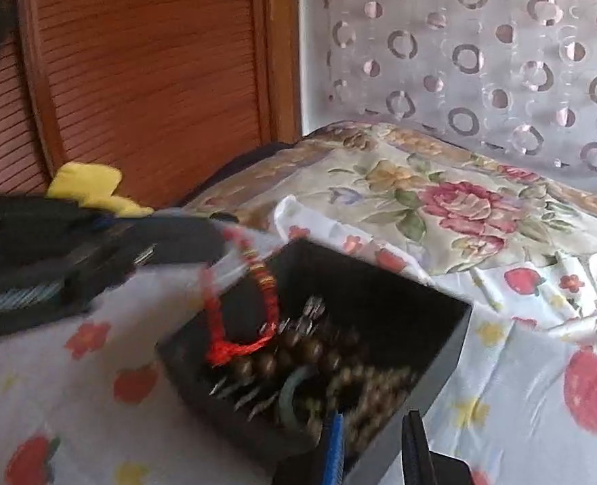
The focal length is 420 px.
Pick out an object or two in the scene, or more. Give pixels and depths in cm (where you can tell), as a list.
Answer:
- red cord bracelet (238, 305)
- black box (429, 331): 22.9 cm
- wooden wardrobe (117, 34): 81.5 cm

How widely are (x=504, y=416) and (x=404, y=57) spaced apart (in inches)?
78.39

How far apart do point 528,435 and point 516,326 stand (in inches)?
3.68

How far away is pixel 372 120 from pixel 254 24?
44.50 inches

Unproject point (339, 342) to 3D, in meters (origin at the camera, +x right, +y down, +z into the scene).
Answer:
(0.023, 0.058, 0.237)

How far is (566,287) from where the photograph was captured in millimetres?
681

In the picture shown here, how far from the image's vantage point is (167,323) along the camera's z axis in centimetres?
31.4

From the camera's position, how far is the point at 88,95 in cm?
81.0

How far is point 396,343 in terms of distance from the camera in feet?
0.816

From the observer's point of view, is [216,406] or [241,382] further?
[241,382]

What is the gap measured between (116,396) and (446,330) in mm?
221

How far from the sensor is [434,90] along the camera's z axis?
1870 mm

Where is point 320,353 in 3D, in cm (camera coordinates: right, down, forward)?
(1.2, 6.2, 22.8)

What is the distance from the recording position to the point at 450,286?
2.352 ft

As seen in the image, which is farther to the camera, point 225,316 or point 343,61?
point 343,61

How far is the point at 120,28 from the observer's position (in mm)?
815

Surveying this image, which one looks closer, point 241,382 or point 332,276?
point 241,382

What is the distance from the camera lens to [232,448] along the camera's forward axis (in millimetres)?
215
